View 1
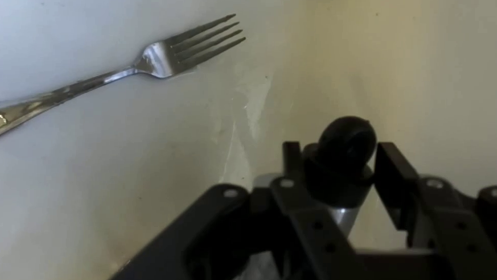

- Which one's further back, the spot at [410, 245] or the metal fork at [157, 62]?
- the metal fork at [157, 62]
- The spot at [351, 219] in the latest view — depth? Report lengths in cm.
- approx. 17.5 cm
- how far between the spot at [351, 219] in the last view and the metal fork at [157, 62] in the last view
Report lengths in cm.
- approx. 17.6 cm
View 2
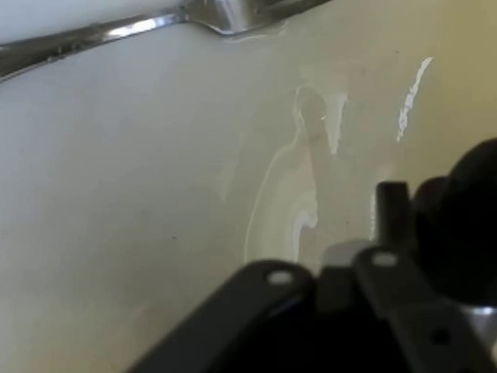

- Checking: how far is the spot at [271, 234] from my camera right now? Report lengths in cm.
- approx. 30.6 cm
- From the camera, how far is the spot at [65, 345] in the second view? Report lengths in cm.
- approx. 27.9 cm
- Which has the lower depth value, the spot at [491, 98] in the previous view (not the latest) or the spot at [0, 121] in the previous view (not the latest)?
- the spot at [0, 121] in the previous view (not the latest)
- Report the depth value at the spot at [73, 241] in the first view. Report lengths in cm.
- approx. 25.7 cm
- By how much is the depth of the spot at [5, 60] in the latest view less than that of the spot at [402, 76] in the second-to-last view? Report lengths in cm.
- 9.4 cm
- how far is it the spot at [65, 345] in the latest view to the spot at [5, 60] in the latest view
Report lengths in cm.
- approx. 10.8 cm
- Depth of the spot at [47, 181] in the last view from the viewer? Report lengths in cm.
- approx. 27.7 cm
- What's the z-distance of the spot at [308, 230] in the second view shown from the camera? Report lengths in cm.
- approx. 31.1 cm
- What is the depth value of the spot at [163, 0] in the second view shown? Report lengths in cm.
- approx. 29.3 cm
